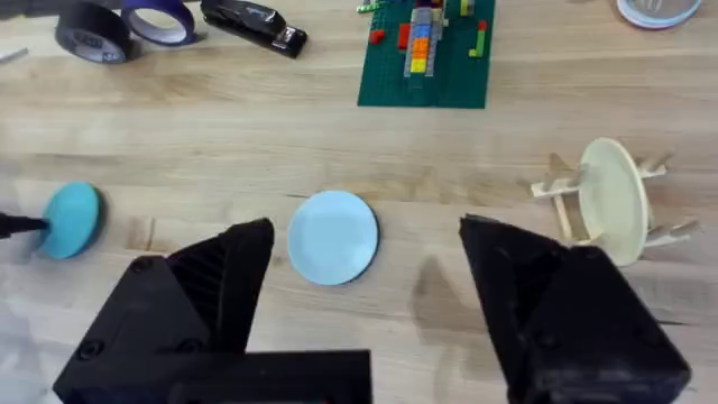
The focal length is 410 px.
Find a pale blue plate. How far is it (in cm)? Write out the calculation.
Pixel: (332, 237)
Edges: (333, 191), (333, 284)
Size in the image = 284 - 191 = 93 px
Real size ≈ 11.2 cm
Depth = focal length × real size / size in the image = 410 × 11.2 / 93 = 49.4 cm
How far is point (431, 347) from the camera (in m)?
0.44
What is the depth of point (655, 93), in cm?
44.3
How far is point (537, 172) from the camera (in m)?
0.45
